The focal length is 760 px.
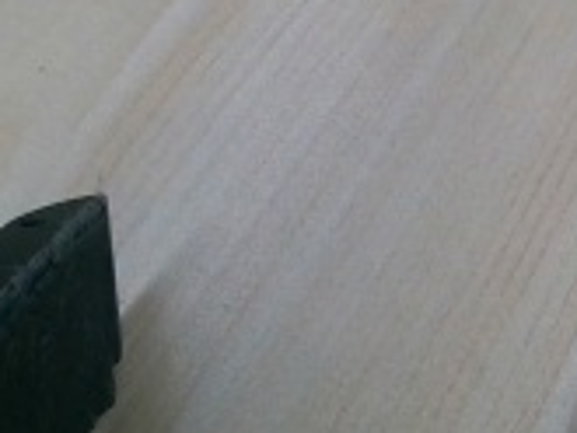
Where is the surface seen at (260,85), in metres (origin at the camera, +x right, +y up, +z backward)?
(-0.004, 0.021, -0.123)

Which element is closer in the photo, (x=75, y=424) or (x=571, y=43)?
(x=75, y=424)

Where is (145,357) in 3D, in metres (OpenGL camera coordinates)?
(-0.019, -0.019, -0.104)

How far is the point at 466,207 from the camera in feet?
0.36

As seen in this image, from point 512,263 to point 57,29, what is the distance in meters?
0.08

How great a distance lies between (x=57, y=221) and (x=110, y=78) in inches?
1.92

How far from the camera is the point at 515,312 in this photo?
0.10 m

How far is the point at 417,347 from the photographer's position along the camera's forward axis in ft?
0.34

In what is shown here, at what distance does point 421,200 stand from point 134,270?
0.04m

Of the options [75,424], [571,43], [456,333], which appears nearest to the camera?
[75,424]

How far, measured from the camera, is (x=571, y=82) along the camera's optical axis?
12.0 cm

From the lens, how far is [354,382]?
101 mm

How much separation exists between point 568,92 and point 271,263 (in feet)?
0.18

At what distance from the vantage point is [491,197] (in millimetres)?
112

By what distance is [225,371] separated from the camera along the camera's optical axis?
10.3 cm

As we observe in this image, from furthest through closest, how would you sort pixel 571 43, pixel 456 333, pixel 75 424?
pixel 571 43
pixel 456 333
pixel 75 424

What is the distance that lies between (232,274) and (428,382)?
0.102ft

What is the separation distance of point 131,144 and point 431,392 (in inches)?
2.32

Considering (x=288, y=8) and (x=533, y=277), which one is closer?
(x=533, y=277)

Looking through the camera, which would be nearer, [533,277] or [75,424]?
[75,424]

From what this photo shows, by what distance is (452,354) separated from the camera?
0.10 metres

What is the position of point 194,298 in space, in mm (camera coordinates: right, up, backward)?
(-13, -11, -108)

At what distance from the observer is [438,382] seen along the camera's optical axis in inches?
3.94
